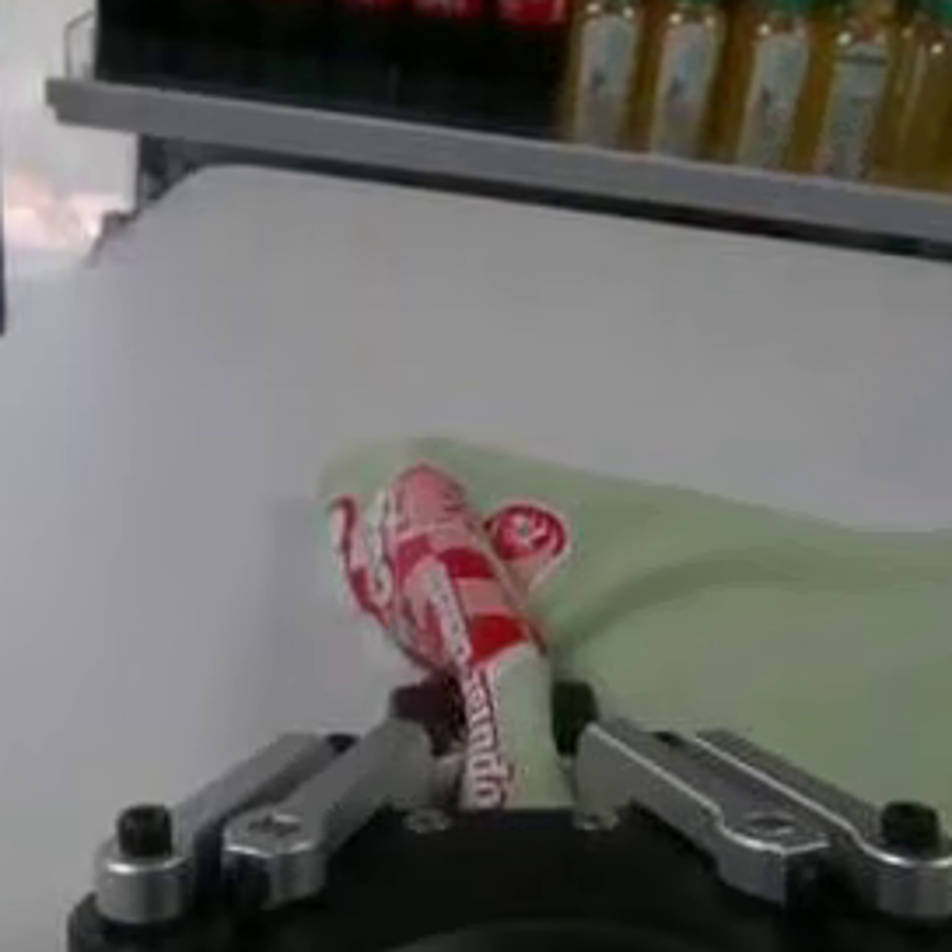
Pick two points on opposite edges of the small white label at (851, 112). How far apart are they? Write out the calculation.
True size ≈ 11.2 cm
Edges: (837, 176), (867, 43)
Size in pixels = √((867 - 837)² + (176 - 43)²) = 136 px
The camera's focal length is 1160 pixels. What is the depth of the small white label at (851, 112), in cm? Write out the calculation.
Depth = focal length × true size / size in pixels = 1160 × 11.2 / 136 = 95.5 cm
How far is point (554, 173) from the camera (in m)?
1.014
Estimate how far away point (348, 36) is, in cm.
100.7
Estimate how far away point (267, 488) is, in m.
0.311
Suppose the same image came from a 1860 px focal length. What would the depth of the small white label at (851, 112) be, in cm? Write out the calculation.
Depth = focal length × true size / size in pixels = 1860 × 11.2 / 136 = 153.2 cm
